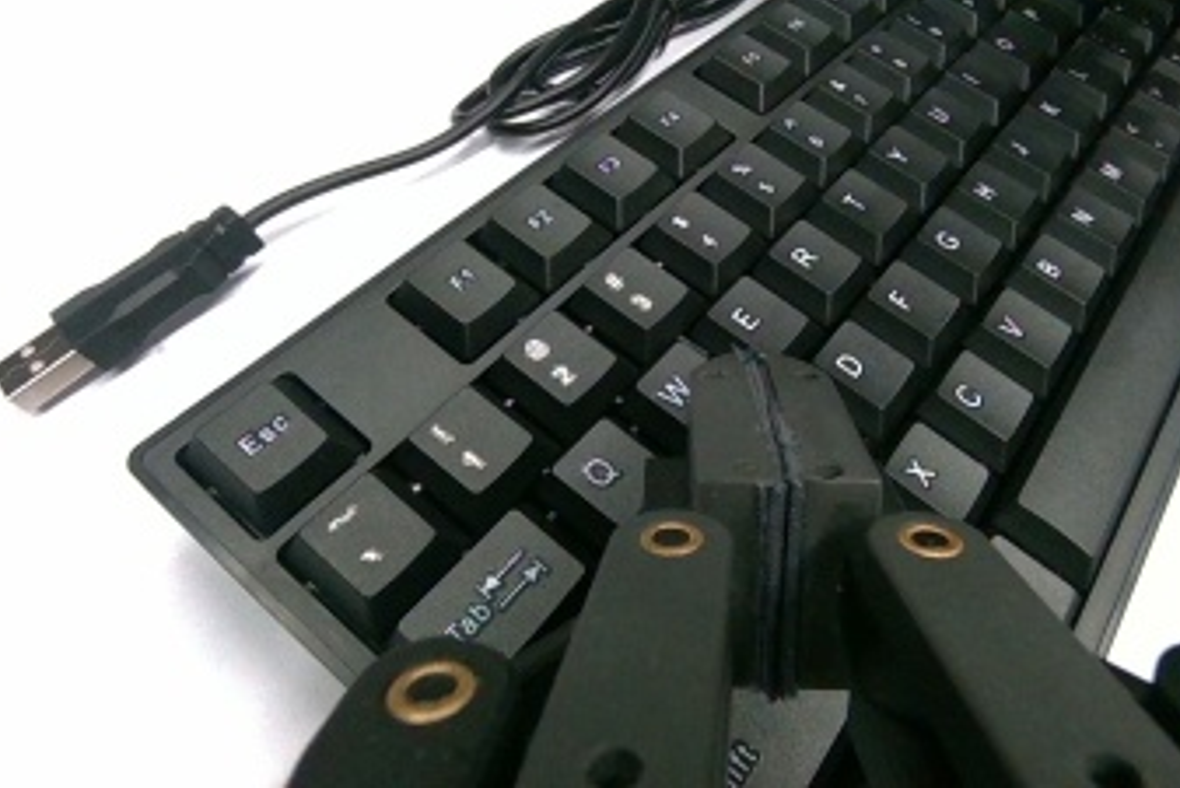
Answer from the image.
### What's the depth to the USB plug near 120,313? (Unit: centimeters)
Maybe 13.0cm.

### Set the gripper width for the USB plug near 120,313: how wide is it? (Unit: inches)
0.5in wide.

